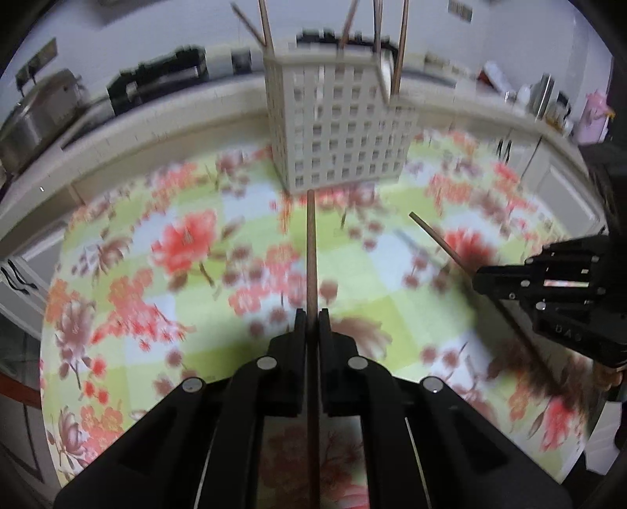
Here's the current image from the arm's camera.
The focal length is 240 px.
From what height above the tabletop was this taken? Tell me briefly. It's 168 mm up.
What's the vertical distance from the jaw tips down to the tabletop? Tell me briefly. The drop is 41 mm.
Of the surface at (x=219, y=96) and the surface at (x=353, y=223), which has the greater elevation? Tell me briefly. It's the surface at (x=219, y=96).
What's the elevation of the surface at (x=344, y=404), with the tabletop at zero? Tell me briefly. Its height is 89 mm.
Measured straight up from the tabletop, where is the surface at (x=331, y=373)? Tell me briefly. It's 85 mm up.
